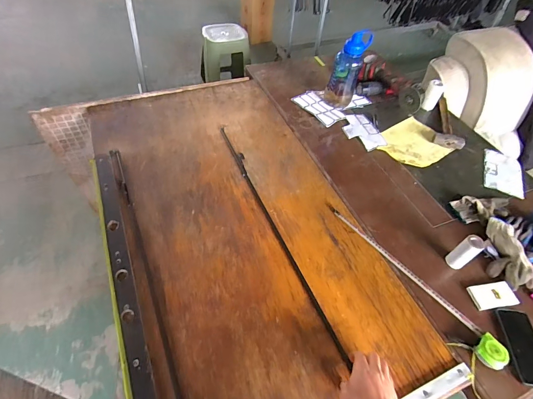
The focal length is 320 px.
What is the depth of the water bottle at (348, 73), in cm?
117.4
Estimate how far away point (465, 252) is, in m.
0.78
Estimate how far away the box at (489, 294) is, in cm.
77.0
